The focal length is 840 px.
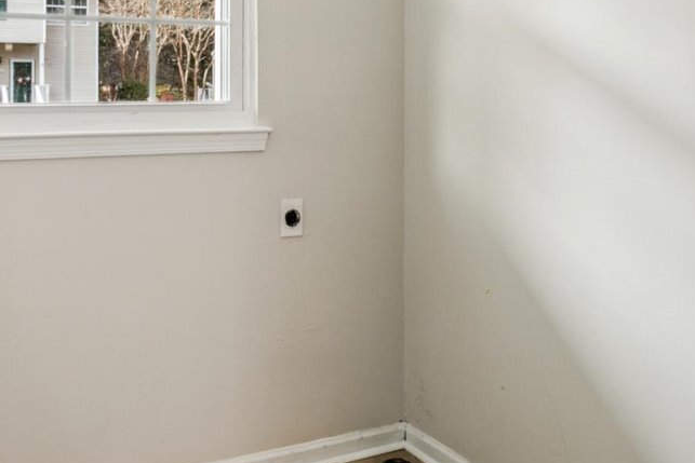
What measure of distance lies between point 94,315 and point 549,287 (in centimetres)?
132

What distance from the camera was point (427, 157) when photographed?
2.89 m

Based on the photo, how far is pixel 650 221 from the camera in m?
2.10

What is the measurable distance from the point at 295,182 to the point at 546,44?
940 mm

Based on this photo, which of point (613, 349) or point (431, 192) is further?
point (431, 192)

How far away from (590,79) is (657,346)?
688 mm

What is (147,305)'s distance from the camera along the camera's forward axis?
8.54 feet

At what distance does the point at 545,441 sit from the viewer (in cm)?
251

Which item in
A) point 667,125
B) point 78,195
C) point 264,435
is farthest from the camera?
point 264,435

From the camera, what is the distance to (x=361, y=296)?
2.99 meters

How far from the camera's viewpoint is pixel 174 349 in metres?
2.67

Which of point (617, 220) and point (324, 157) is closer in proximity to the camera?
point (617, 220)

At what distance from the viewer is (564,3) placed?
2.26 meters

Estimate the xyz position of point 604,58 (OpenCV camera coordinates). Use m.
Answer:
(0.67, -0.46, 2.16)

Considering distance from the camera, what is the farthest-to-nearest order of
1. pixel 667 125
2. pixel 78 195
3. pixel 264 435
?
pixel 264 435 > pixel 78 195 > pixel 667 125

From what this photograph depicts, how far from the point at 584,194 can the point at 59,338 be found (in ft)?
5.04

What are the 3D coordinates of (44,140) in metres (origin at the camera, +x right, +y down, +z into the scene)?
(-0.87, -0.26, 2.34)

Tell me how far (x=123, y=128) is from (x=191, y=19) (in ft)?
1.38

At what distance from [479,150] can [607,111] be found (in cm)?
54

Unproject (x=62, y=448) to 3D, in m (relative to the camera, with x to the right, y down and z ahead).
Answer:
(-0.84, 0.62, 2.54)

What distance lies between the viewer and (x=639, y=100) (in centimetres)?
208

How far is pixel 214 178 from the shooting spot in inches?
104

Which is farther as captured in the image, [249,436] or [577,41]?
[249,436]
